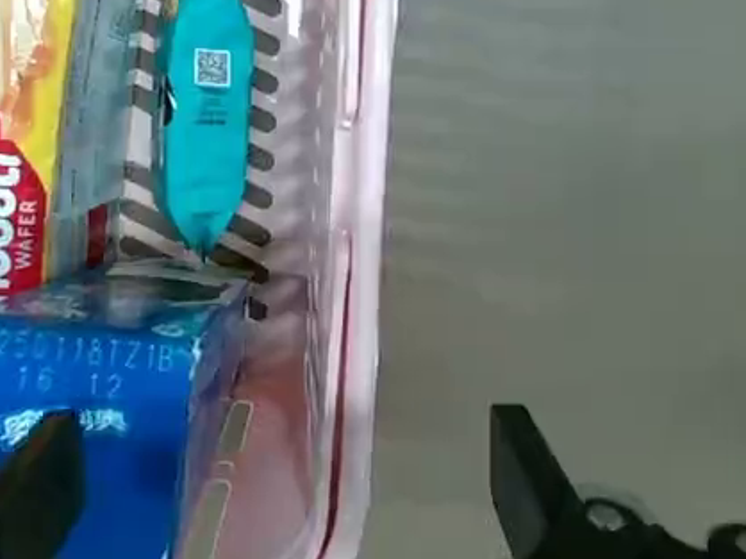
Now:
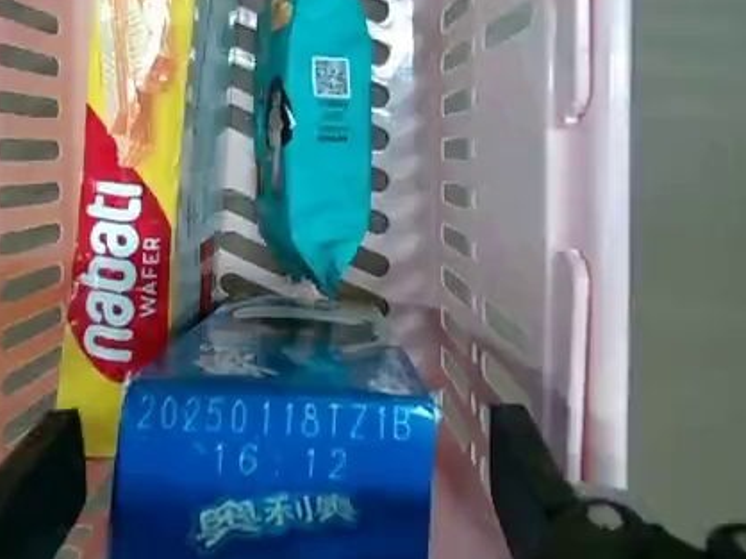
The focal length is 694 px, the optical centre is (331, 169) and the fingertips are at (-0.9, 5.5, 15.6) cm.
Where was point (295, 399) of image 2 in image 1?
[84, 335]
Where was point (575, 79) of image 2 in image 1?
[346, 90]
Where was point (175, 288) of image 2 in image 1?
[52, 246]
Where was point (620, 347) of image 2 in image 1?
[369, 313]
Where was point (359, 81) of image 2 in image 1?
[239, 71]
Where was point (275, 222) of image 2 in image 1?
[161, 193]
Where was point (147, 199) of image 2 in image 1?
[25, 168]
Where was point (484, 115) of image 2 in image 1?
[324, 111]
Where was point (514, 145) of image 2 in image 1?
[328, 140]
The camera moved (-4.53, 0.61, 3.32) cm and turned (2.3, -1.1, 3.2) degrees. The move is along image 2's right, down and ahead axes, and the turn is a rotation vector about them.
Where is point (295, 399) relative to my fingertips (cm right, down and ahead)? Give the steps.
In image 1: (84, 335)
Lens distortion: small
Without the rotation = (84, 335) rotated by (-2.3, 1.1, -3.2) degrees = (107, 377)
Disparity in x = 107 - 295 = -188 px
Pixels from centre = 107 - 331 = -224 px
Depth = (focal length × move right - pixels from centre × move ahead) / disparity = (694 × (-4.53) - (-224) × 3.32) / (-188) = (-3143.82 - (-743.68)) / (-188) = -2400.14 / (-188) = 12.8 cm
Right of the camera = (x - centre x) × depth / focal length = (295 - 331) × 12.8 / 694 = -0.7 cm
Down from the camera = (y - centre y) × depth / focal length = (399 - 169) × 12.8 / 694 = 4.2 cm
Offset = (right, down, depth) - fingertips = (-0.7, 4.2, 12.8) - (-0.9, 5.5, 15.6) = (0.2, -1.3, -2.8) cm
Between the fingers? maybe
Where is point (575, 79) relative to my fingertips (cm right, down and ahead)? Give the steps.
In image 1: (346, 90)
Lens distortion: small
Without the rotation = (346, 90) rotated by (-2.3, 1.1, -3.2) degrees = (356, 117)
Disparity in x = 356 - 575 = -219 px
Pixels from centre = 356 - 331 = 25 px
Depth = (focal length × move right - pixels from centre × move ahead) / disparity = (694 × (-4.53) - 25 × 3.32) / (-219) = (-3143.82 - 83) / (-219) = -3226.82 / (-219) = 14.7 cm
Right of the camera = (x - centre x) × depth / focal length = (575 - 331) × 14.7 / 694 = 5.2 cm
Down from the camera = (y - centre y) × depth / focal length = (79 - 169) × 14.7 / 694 = -1.9 cm
Offset = (right, down, depth) - fingertips = (5.2, -1.9, 14.7) - (-0.9, 5.5, 15.6) = (6.1, -7.4, -0.9) cm
Between the fingers? no
